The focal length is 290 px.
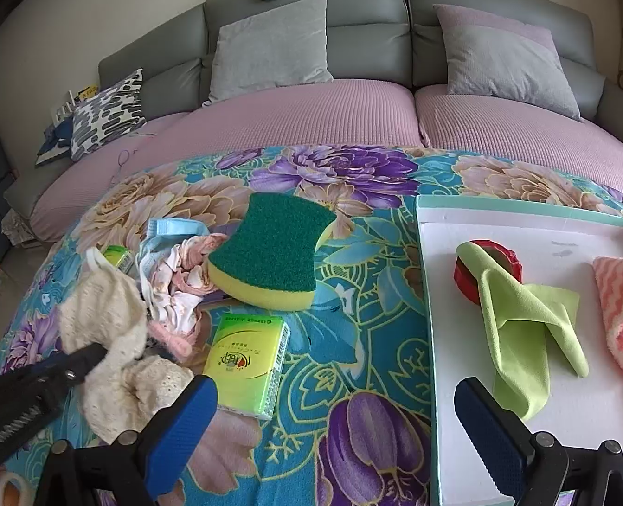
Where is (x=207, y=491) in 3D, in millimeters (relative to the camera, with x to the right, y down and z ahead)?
(-68, 140, 119)

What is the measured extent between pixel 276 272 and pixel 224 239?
63mm

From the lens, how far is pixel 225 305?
21.7 centimetres

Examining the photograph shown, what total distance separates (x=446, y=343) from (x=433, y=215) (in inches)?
4.75

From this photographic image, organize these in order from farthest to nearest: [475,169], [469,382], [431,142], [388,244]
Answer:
1. [431,142]
2. [475,169]
3. [388,244]
4. [469,382]

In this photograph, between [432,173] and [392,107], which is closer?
[432,173]

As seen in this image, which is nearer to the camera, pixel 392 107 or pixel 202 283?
pixel 202 283

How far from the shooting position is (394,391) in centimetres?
15.2

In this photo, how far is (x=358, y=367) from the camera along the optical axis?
0.547 feet

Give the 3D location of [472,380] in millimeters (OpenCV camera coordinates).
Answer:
(60, 46, 86)

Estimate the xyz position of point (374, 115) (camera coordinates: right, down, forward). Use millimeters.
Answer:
(110, -261, 480)

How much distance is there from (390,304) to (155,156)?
605 millimetres

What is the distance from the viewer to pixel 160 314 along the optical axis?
0.610 ft

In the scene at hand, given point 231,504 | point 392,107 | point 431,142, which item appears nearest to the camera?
point 231,504

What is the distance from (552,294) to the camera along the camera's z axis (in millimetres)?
149

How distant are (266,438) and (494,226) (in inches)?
10.09

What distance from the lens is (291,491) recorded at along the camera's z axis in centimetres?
11.9

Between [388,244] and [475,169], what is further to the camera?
[475,169]

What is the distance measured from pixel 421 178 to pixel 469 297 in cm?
16.4

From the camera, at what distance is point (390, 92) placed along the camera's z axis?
64.0cm

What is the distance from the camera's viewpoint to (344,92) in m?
0.604

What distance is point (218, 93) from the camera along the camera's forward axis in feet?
2.497

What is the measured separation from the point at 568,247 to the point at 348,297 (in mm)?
222
